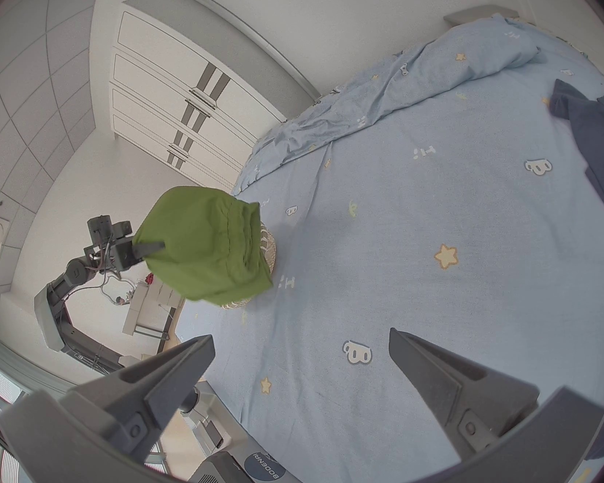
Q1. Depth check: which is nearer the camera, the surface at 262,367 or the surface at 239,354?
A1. surface at 262,367

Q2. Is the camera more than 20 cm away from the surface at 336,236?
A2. Yes

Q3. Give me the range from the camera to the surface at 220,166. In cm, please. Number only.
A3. 179.6

